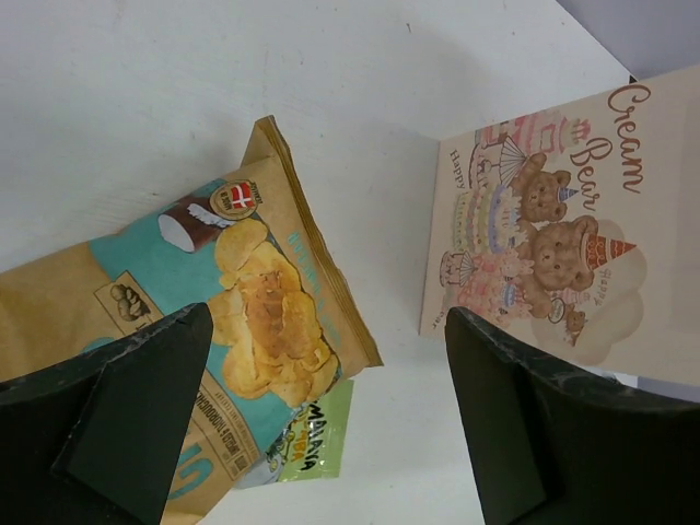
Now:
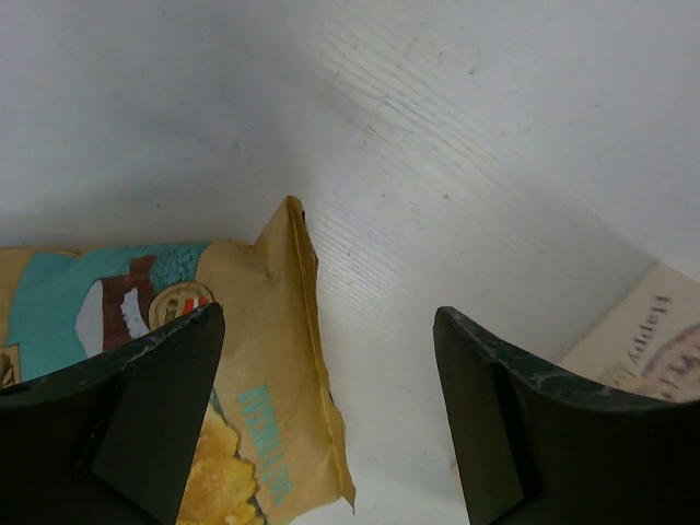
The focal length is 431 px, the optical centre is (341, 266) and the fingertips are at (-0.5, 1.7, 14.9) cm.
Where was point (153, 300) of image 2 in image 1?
[209, 200]
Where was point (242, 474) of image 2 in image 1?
[310, 308]
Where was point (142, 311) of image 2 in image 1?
[206, 207]
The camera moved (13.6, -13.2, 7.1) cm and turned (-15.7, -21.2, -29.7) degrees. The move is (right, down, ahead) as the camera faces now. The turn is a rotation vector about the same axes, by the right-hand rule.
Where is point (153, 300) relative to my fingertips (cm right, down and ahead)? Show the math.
Match in image 1: (209, 200)
Lens distortion: small
With the camera's turn undone = (209, 200) rotated by (15.7, 21.2, 29.7) degrees = (447, 57)
Disparity in x = 447 - 153 = 294 px
Pixels from centre = 447 - 341 = 106 px
Depth = (focal length × move right - pixels from centre × move ahead) / disparity = (431 × 13.6 - 106 × 7.1) / 294 = (5861.6 - 752.6) / 294 = 5109 / 294 = 17.4 cm
Right of the camera = (x - centre x) × depth / focal length = (153 - 341) × 17.4 / 431 = -7.6 cm
Down from the camera = (y - centre y) × depth / focal length = (300 - 266) × 17.4 / 431 = 1.4 cm
From the fingertips = (right, down, depth) - fingertips = (-7.6, 1.4, 17.4) - (-0.5, 1.7, 14.9) = (-7.1, -0.3, 2.5) cm
Between the fingers? no
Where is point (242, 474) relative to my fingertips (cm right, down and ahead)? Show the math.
Match in image 1: (310, 308)
Lens distortion: small
With the camera's turn undone = (310, 308) rotated by (15.7, 21.2, 29.7) degrees = (481, 213)
Disparity in y = 213 - 474 = -261 px
Pixels from centre = 213 - 266 = -53 px
Depth = (focal length × move down - pixels from centre × move ahead) / disparity = (431 × (-13.2) - (-53) × 7.1) / (-261) = (-5689.2 - (-376.3)) / (-261) = -5312.9 / (-261) = 20.4 cm
Right of the camera = (x - centre x) × depth / focal length = (242 - 341) × 20.4 / 431 = -4.7 cm
Down from the camera = (y - centre y) × depth / focal length = (474 - 266) × 20.4 / 431 = 9.8 cm
From the fingertips = (right, down, depth) - fingertips = (-4.7, 9.8, 20.4) - (-0.5, 1.7, 14.9) = (-4.2, 8.1, 5.5) cm
Between the fingers? no
